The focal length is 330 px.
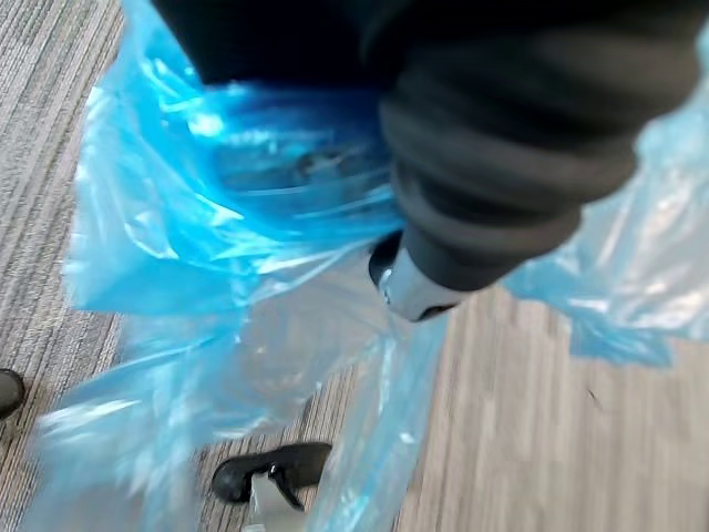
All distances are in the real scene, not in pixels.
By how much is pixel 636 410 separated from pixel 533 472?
1.437 feet

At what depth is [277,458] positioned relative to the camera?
532mm

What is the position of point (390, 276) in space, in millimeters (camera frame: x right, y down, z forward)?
(7, 0, 96)

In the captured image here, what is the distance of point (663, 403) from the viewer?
101.7 centimetres

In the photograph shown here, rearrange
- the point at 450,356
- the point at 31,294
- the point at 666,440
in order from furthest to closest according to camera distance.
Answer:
the point at 666,440 > the point at 450,356 > the point at 31,294

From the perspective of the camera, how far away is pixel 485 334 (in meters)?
0.761

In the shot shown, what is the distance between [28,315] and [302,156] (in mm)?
568

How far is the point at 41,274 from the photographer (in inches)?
18.02

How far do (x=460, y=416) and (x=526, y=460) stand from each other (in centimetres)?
22.3

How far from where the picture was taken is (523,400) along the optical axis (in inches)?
30.99

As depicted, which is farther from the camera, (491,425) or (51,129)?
(491,425)

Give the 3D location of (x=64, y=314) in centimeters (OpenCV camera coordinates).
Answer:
(-41.5, 5.5, 46.2)

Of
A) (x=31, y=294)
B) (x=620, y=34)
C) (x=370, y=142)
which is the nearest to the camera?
(x=620, y=34)

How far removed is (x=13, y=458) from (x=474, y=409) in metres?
0.749

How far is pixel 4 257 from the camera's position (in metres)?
0.443

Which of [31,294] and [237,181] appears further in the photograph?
[31,294]

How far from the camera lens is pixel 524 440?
77.1 centimetres

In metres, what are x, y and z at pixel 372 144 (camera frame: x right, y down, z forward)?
(0.002, -0.037, 0.095)

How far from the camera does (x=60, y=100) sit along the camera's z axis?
481 mm

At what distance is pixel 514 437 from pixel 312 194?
0.843m

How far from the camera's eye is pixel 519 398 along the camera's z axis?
30.74 inches

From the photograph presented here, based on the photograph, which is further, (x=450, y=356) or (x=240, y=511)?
(x=450, y=356)

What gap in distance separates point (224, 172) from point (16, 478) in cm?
58.2
